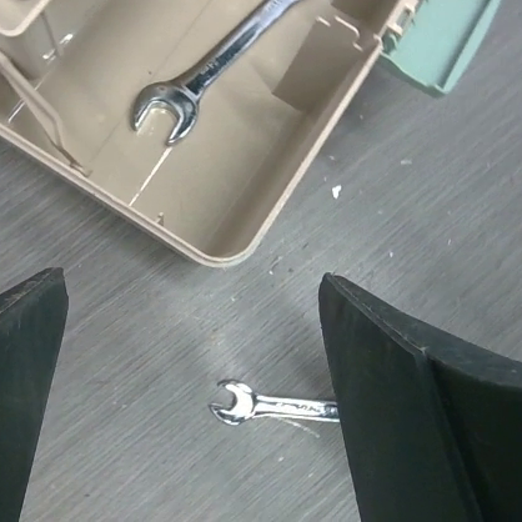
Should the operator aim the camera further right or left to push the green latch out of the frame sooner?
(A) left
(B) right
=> (A)
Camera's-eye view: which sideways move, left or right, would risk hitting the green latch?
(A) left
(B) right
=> (B)
